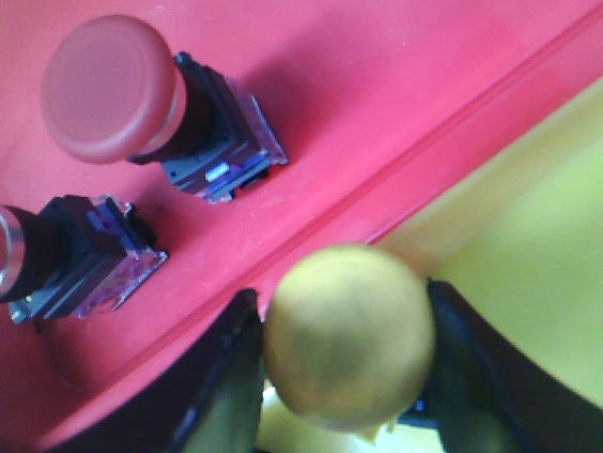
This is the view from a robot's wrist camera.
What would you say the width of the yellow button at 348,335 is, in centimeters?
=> Somewhere near 3.3cm.
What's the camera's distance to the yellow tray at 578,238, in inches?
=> Depth: 6.6in.
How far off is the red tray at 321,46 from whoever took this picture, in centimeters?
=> 20.0cm or so.
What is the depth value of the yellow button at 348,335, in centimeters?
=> Somewhere near 9.8cm.
